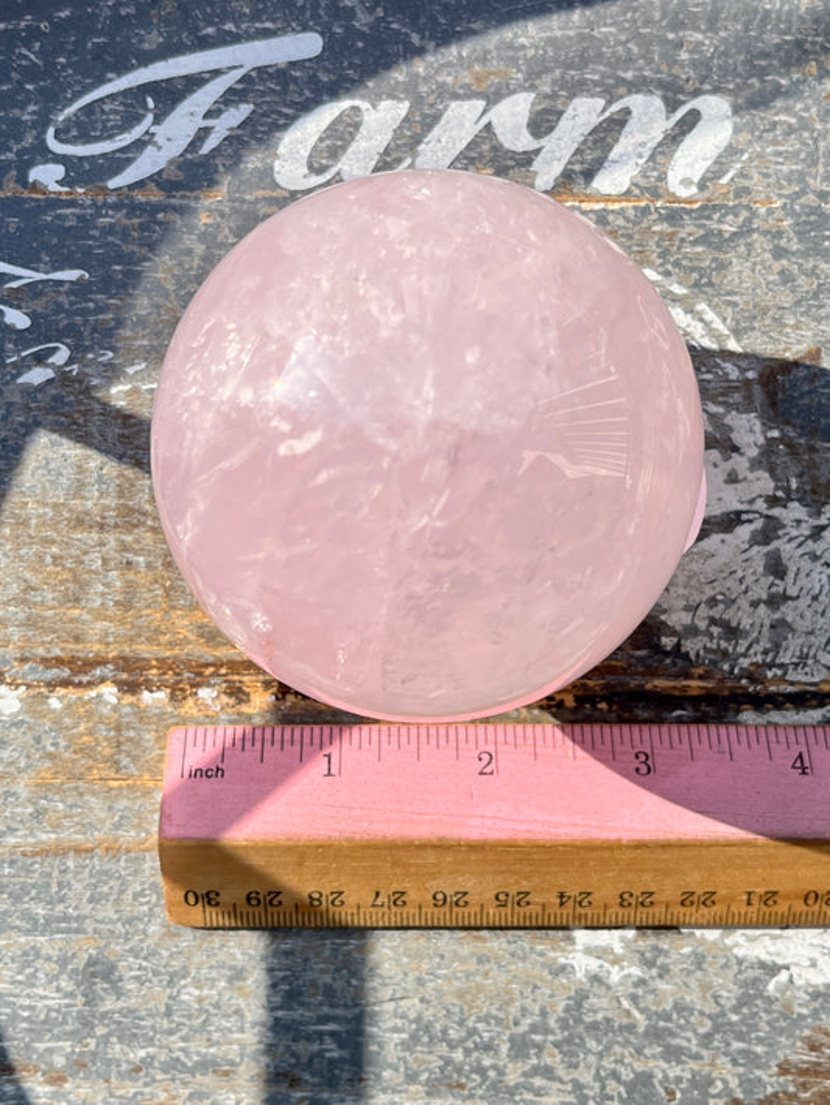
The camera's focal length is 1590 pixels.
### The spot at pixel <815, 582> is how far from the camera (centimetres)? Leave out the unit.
32.7

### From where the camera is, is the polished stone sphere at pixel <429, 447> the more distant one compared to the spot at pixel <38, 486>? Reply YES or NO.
NO

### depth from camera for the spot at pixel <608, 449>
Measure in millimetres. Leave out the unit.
249

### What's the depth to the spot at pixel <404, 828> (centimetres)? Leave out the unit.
30.1

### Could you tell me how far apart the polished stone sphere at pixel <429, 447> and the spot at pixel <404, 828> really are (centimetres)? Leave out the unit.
9.2

